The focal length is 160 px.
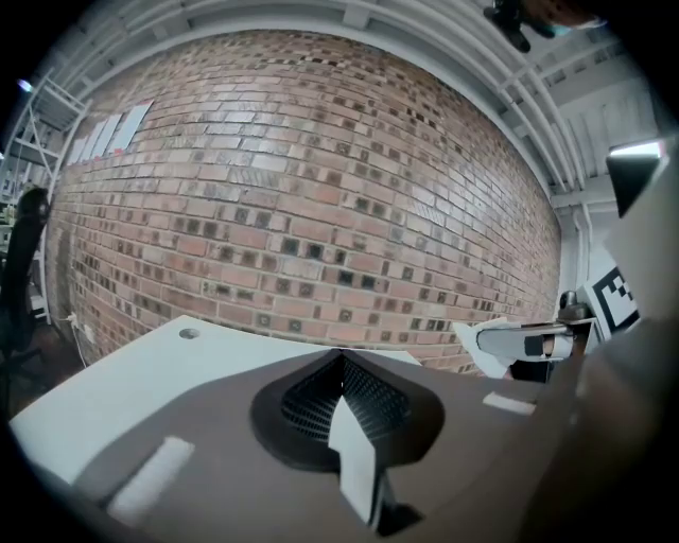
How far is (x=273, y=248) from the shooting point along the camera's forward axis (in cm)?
45.0

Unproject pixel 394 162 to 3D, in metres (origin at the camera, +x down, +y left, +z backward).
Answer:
(-0.401, -0.203, -0.507)

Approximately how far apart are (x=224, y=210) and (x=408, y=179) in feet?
2.104

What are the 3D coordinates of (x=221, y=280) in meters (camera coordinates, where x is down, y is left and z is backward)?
(0.028, 0.360, -0.425)

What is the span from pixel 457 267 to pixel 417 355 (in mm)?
412

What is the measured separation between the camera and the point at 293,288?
0.471 metres

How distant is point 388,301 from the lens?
537mm

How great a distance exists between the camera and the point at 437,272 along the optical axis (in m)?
0.573

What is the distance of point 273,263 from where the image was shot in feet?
1.489

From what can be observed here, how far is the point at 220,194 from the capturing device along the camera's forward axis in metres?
0.403

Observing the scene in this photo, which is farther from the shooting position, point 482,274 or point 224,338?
point 482,274

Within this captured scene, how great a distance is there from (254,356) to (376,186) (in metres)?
0.624

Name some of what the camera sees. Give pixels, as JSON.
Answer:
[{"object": "tissue", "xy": [488, 362]}]

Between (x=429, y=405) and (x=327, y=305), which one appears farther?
(x=327, y=305)

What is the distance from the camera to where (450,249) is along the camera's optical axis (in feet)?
1.904

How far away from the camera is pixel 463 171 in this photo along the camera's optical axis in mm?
582

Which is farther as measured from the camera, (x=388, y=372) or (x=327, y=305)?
(x=327, y=305)

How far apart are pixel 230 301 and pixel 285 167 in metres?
0.454
